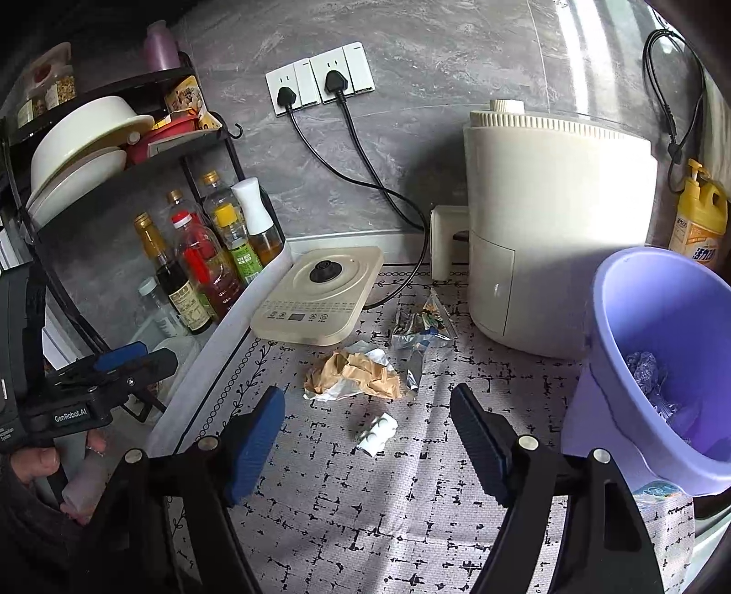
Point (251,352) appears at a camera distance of 15.8 in.
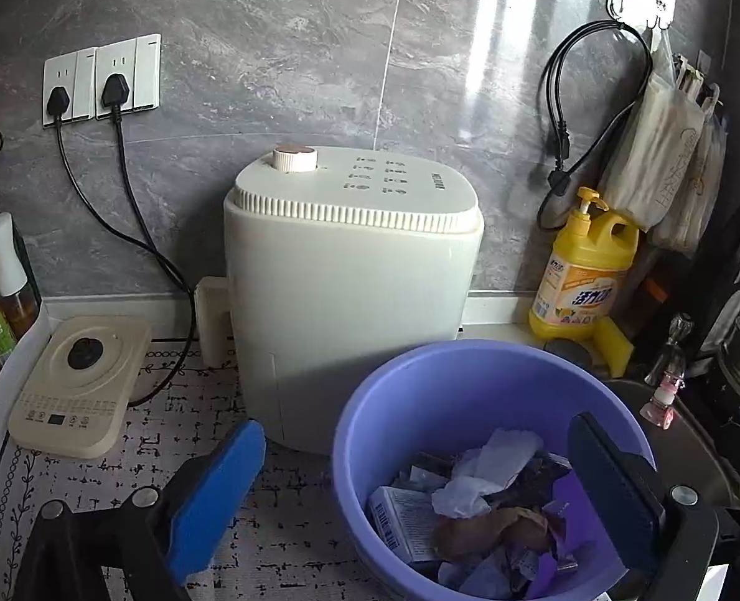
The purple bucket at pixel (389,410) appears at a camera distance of 9.8 in.
